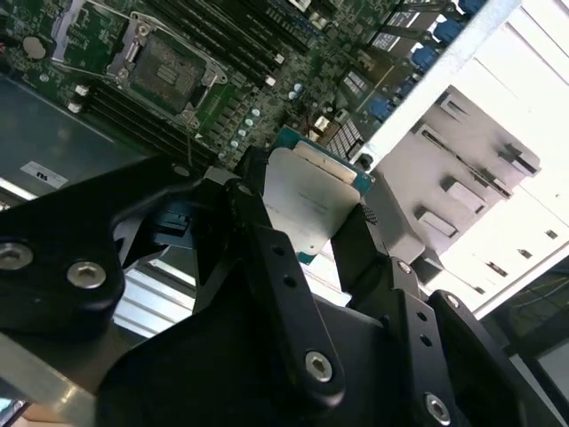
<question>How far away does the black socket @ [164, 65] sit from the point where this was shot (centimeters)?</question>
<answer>34.0</answer>
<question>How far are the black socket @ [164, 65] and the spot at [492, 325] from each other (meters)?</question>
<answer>1.699</answer>
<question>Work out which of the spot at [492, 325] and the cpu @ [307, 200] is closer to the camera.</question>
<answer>cpu @ [307, 200]</answer>
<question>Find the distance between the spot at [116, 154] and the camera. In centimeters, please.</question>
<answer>36.2</answer>
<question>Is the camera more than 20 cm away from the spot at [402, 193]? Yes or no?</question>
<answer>yes</answer>
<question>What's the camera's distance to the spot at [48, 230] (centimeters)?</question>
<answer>6.8</answer>
